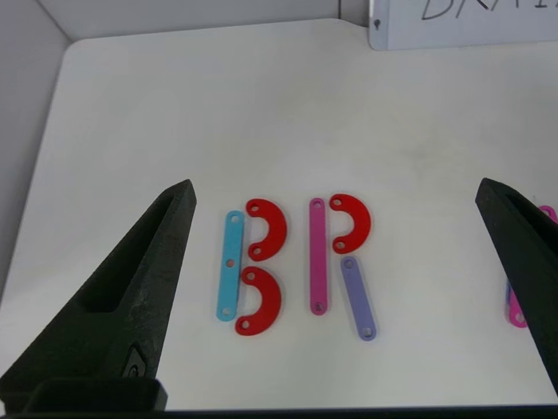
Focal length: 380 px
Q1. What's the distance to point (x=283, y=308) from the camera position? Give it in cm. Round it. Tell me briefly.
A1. The camera is separated from point (x=283, y=308) by 39 cm.

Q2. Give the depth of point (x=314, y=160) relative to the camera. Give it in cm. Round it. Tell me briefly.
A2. The camera sees point (x=314, y=160) at a depth of 45 cm.

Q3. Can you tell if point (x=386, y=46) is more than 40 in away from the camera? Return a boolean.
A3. False

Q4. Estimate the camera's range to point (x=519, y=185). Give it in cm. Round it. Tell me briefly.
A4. The distance between the lens and point (x=519, y=185) is 40 cm.

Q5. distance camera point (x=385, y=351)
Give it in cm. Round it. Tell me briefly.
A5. Looking through the camera, point (x=385, y=351) is about 36 cm away.

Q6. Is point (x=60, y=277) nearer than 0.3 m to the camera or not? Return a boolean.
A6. False

